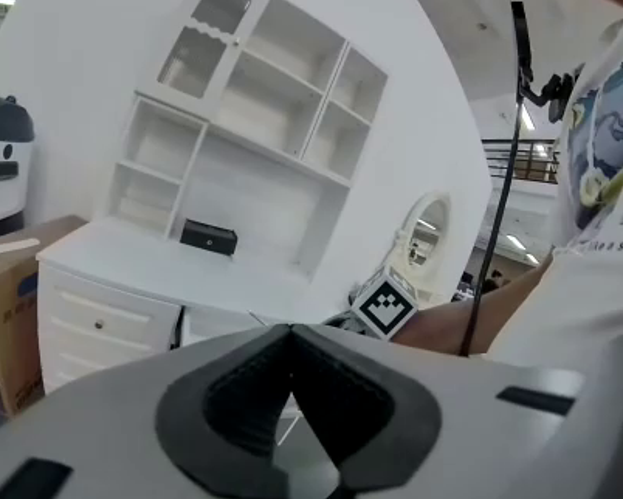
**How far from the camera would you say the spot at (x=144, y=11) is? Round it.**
It's roughly 53 centimetres from the lens.

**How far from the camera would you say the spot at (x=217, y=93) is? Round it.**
It's roughly 66 centimetres from the lens.

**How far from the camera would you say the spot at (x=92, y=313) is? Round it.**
It's roughly 44 centimetres from the lens.

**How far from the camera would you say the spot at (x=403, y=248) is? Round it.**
It's roughly 160 centimetres from the lens.

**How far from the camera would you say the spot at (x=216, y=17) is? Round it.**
It's roughly 57 centimetres from the lens.

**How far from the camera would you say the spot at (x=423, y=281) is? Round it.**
It's roughly 183 centimetres from the lens.

